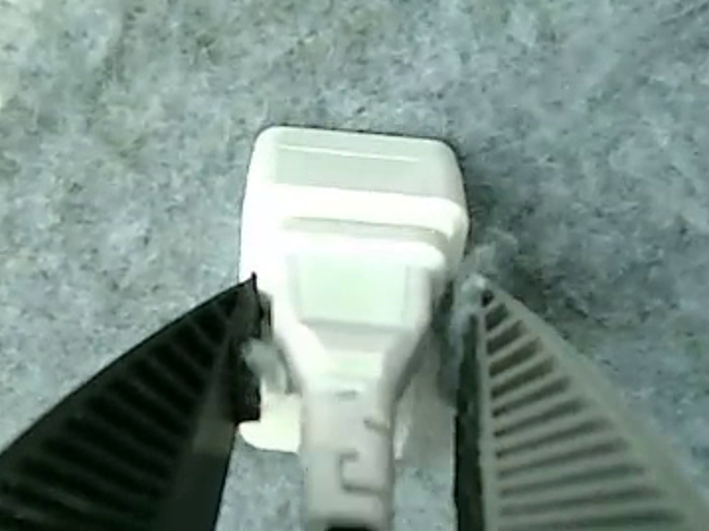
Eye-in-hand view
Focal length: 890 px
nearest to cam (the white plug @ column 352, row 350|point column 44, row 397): the white plug @ column 352, row 350
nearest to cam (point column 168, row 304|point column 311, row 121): point column 311, row 121
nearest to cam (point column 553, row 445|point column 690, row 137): point column 553, row 445
